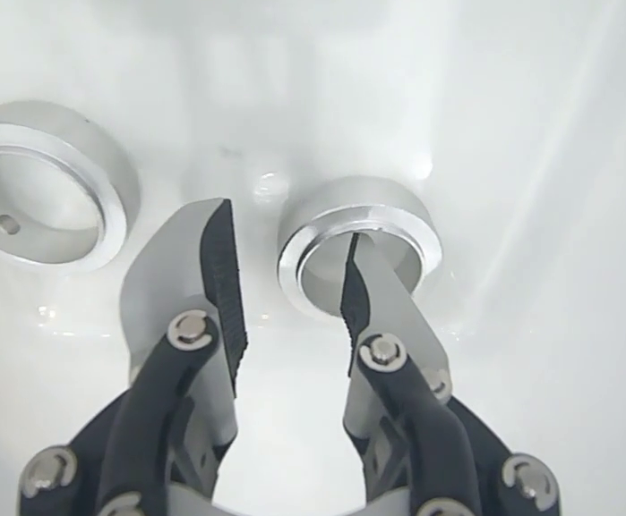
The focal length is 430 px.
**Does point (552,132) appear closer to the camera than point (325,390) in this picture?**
Yes

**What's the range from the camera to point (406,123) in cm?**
Around 11.4 cm

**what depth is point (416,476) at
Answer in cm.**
Around 6.9 cm

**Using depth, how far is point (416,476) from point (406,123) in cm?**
Around 8.4 cm

